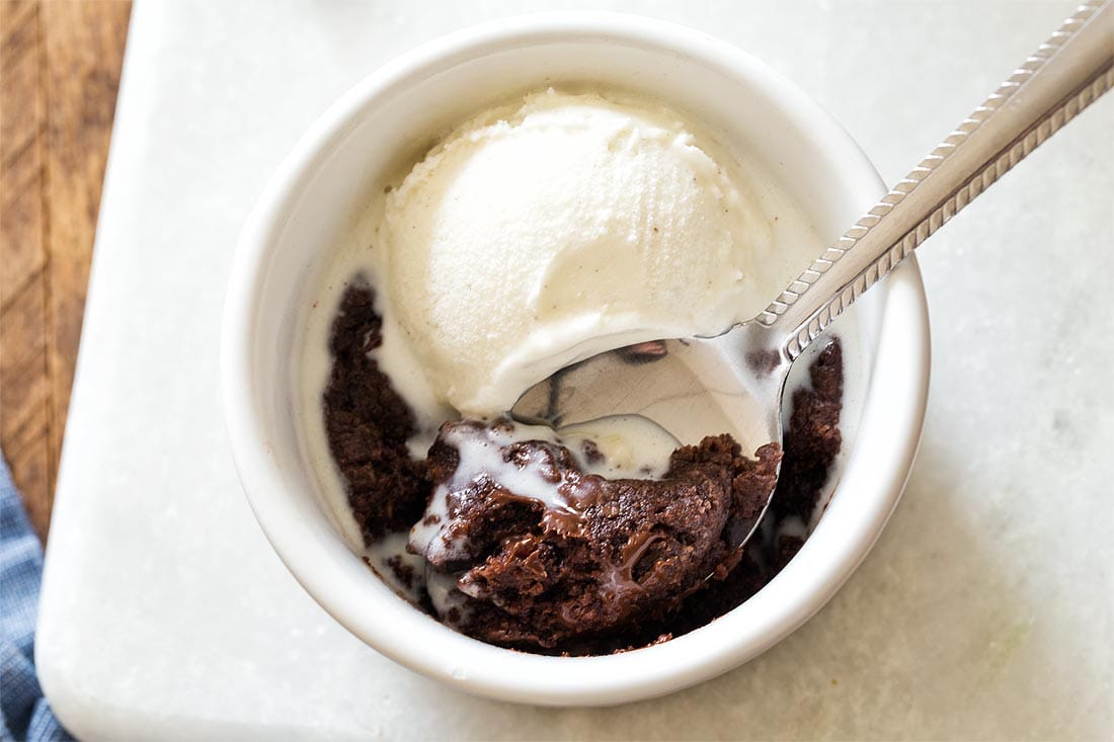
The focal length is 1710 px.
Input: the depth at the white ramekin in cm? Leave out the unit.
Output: 24.6
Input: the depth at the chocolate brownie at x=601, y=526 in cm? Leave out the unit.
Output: 22.7
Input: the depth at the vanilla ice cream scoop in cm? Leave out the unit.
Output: 23.4
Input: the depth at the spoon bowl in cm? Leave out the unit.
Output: 24.1
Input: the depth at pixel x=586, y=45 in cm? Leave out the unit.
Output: 23.7
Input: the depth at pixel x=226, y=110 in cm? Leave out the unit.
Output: 27.8
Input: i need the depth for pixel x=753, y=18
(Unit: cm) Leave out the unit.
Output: 27.5
